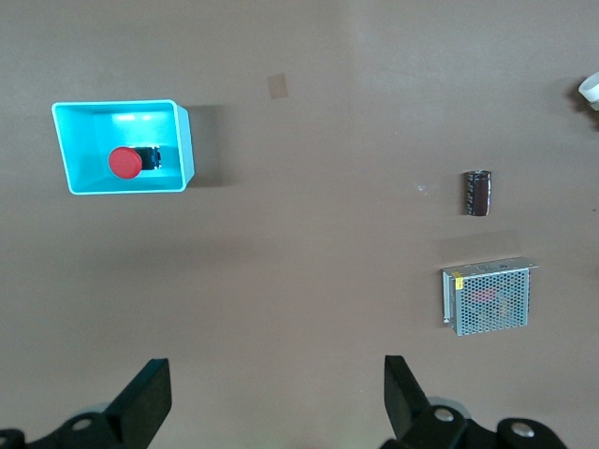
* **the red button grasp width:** 3.6 cm
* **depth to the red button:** 41.9 cm
